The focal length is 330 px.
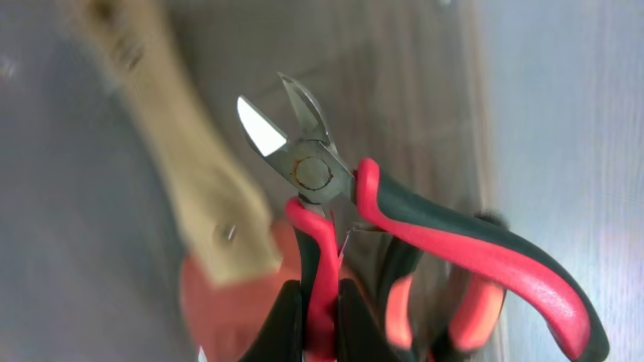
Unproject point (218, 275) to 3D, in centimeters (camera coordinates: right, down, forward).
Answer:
(-4.7, 4.3, 14.9)

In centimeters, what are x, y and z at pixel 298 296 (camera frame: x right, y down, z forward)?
(-0.6, 2.8, 8.1)

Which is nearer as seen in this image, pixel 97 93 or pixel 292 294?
pixel 292 294

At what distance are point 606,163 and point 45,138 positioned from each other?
259 mm

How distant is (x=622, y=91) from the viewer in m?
0.131

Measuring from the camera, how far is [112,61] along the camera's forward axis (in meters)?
0.138

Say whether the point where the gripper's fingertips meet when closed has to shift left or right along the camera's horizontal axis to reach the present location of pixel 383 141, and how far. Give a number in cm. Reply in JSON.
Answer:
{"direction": "right", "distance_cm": 2.8}

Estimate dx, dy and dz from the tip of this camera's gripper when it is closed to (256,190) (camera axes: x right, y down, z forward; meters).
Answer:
(-0.028, -0.030, 0.050)

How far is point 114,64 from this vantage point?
13.8 centimetres

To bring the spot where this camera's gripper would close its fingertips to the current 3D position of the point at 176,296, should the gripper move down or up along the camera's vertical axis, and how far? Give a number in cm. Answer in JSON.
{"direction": "down", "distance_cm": 2.9}

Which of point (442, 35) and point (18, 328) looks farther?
point (18, 328)

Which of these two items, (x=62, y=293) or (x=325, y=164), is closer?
(x=325, y=164)

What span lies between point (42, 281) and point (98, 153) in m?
0.091

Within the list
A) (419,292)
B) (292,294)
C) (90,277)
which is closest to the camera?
(292,294)

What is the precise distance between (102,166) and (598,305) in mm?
254

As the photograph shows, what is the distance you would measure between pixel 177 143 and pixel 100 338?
14.3 centimetres

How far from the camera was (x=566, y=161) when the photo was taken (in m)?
0.141

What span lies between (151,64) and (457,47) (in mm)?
126

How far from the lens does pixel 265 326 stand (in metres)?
0.066

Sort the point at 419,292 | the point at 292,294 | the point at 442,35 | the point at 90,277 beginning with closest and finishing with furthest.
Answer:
the point at 292,294 < the point at 442,35 < the point at 419,292 < the point at 90,277

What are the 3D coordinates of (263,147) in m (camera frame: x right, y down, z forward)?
(-0.016, -0.009, 0.087)

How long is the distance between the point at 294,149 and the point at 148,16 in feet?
0.325

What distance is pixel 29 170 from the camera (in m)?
0.163

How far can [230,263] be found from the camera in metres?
0.148

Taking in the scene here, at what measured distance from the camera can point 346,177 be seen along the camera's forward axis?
0.083m

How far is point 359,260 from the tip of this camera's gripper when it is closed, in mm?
56

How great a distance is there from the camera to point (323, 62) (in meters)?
0.136
